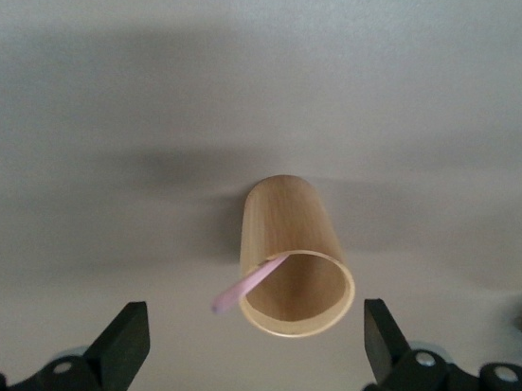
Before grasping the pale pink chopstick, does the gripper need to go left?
Yes

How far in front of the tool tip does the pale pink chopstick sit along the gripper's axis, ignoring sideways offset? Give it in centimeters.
0.7 centimeters

